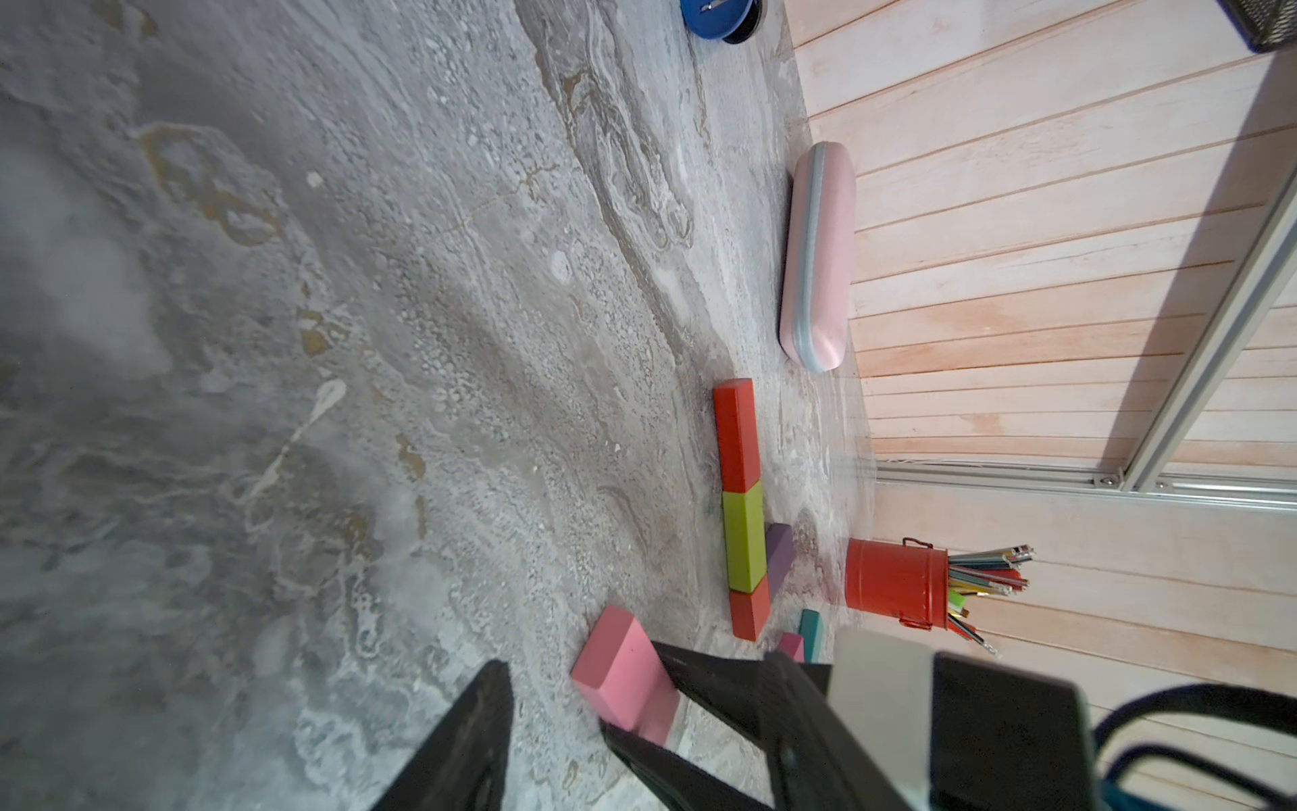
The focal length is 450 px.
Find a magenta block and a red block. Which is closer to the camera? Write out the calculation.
Magenta block: at (619, 674), depth ≈ 17.1 cm
Red block: at (731, 395), depth ≈ 25.5 cm
Comparison: 17.1 < 25.5
Closer: magenta block
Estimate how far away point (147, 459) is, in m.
0.08
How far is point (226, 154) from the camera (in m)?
0.09
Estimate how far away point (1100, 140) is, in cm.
40.6
